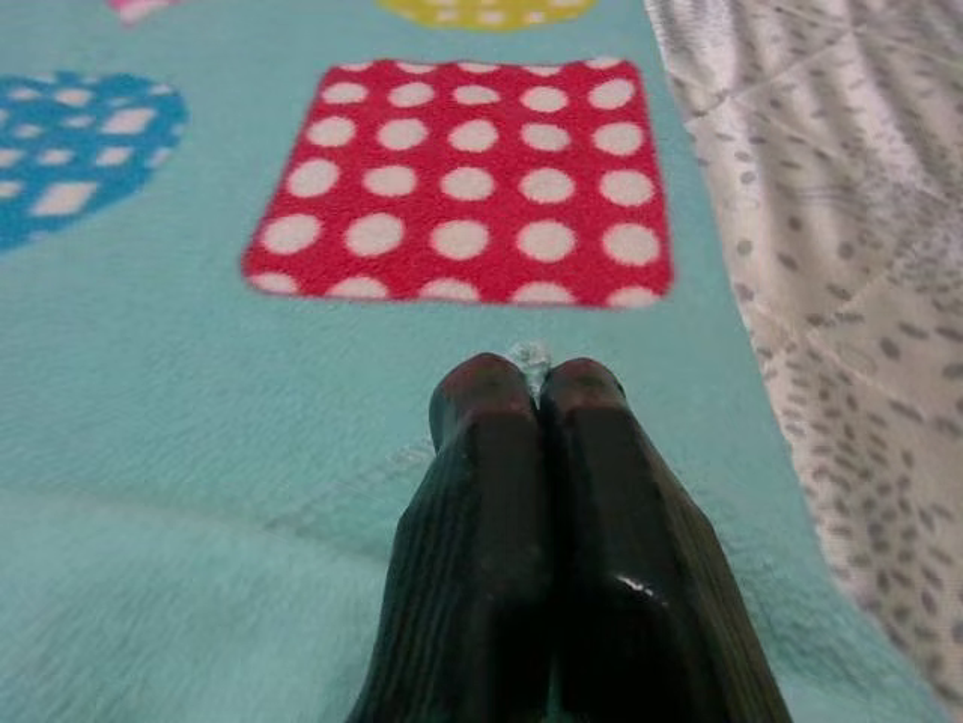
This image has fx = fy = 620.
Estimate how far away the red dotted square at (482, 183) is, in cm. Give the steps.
Real size ≈ 13.4 cm
Edge pixels: (280, 183), (661, 183)
Size in pixels = 661 − 280 = 381 px
Depth = focal length × real size ÷ size in pixels = 620 × 13.4 ÷ 381 = 21.8 cm
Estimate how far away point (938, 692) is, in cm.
11.5
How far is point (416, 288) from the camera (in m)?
0.183
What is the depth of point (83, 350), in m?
0.166
